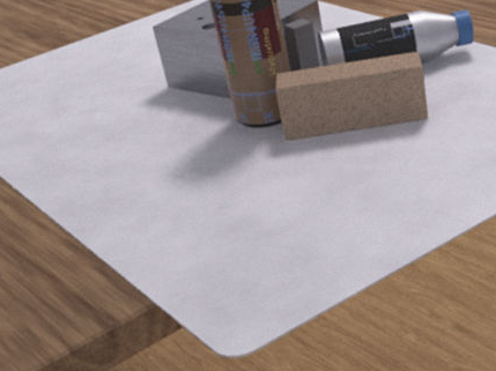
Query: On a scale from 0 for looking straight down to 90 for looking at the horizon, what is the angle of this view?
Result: 64°
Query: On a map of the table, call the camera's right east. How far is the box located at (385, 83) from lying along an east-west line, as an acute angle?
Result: 3°
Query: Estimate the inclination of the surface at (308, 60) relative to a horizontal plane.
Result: 90°
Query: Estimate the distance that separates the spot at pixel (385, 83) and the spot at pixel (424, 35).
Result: 11 cm
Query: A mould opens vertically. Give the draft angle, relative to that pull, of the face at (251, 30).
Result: 0°
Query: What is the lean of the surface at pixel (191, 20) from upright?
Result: 90°
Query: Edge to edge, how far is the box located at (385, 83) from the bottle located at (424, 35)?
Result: 6 cm
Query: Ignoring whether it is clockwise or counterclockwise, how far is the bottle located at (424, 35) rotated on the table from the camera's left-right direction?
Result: 6°
